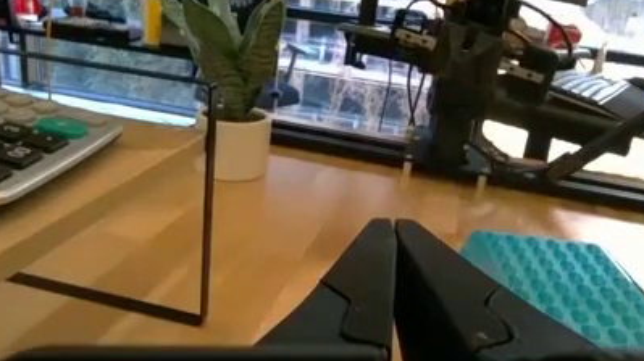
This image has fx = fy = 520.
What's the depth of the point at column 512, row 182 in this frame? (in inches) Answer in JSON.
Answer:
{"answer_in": 29.1}
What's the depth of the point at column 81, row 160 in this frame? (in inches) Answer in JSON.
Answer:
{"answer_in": 9.7}
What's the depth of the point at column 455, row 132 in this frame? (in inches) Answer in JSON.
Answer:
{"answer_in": 29.1}
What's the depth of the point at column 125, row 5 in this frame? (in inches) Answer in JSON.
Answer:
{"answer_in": 121.2}
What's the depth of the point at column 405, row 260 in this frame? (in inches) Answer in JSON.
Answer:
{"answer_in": 3.4}
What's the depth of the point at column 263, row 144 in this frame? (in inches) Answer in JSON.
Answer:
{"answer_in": 26.5}
